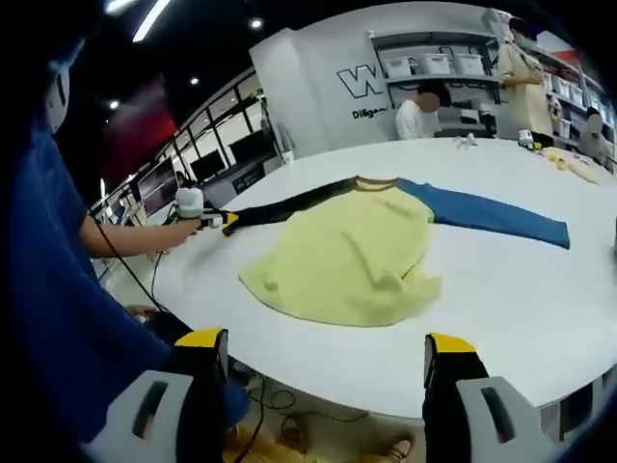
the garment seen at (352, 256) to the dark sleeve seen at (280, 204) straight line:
369 mm
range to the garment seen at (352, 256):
330 mm
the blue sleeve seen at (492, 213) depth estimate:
287 mm
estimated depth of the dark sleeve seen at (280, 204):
622 mm
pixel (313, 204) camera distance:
547 mm
